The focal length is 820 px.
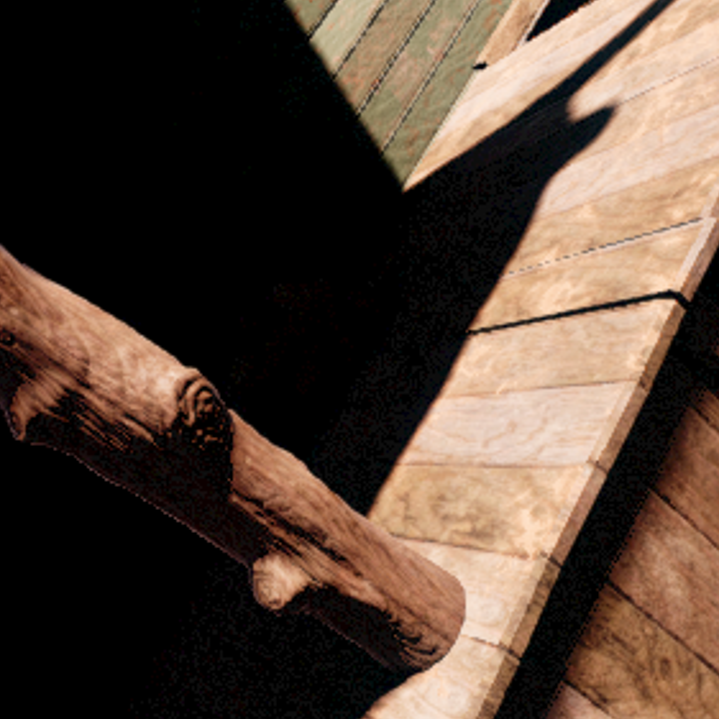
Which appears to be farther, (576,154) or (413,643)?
(576,154)

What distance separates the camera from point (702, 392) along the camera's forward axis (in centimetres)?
239

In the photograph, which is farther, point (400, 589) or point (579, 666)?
point (579, 666)

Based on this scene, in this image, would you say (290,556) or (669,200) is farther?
(669,200)

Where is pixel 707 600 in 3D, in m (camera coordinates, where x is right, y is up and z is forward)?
(0.87, -0.62, 2.31)

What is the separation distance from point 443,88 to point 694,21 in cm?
163

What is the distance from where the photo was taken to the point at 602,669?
2095 millimetres

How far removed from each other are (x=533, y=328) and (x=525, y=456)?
52cm

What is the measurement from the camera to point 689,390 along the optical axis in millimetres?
2361

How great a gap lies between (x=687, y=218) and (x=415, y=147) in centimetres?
223

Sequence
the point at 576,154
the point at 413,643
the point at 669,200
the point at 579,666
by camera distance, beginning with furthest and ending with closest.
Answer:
the point at 576,154 > the point at 669,200 > the point at 579,666 > the point at 413,643

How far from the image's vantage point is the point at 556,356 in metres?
2.41

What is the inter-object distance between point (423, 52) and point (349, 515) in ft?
10.9

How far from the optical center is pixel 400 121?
14.3 feet

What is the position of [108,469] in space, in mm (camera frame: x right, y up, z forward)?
(-519, -226, 1616)

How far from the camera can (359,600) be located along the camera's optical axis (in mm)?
1835

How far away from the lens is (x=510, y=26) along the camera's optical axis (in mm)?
4695

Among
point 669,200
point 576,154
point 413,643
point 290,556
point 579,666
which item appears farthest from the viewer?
point 576,154

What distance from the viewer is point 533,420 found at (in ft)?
7.51

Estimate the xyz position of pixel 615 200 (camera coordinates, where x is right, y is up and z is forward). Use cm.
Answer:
(75, 48, 270)

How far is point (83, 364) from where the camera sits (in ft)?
4.99

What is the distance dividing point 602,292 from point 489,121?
72.2 inches

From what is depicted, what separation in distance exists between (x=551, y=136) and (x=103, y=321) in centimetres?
230
